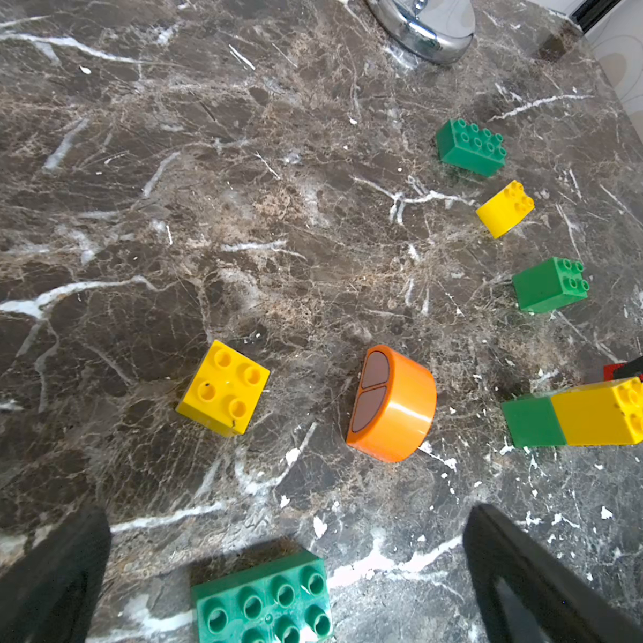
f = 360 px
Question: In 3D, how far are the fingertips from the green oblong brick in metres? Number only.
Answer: 0.100

